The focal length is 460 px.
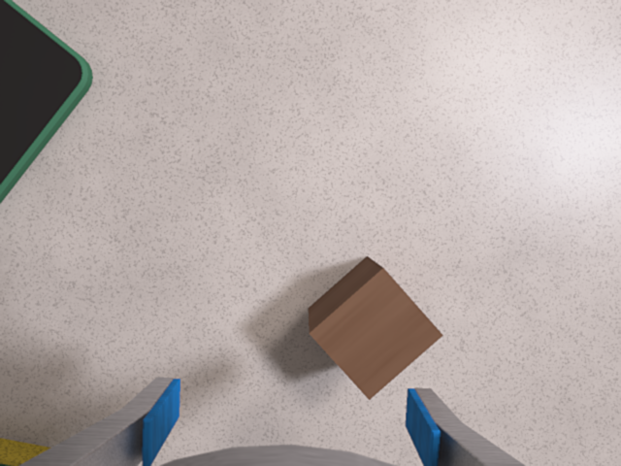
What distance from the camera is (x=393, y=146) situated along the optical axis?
0.735 feet

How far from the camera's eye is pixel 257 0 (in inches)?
8.66

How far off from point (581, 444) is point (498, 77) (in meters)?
0.19

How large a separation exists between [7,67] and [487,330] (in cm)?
26.0

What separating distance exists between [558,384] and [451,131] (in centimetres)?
13.7

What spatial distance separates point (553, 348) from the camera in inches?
9.05

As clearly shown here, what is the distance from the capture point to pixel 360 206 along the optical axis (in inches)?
8.87

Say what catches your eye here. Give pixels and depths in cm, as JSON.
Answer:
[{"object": "block", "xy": [371, 326], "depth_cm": 18.0}]

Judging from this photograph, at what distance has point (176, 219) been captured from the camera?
0.22 meters

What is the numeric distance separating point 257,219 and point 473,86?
0.12m

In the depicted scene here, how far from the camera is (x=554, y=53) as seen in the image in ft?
0.73

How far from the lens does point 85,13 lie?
0.22 meters

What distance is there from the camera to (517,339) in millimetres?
229

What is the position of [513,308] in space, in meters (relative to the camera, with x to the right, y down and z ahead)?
(0.101, 0.037, 0.229)

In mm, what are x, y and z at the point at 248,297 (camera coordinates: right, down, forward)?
(-30, 32, 227)
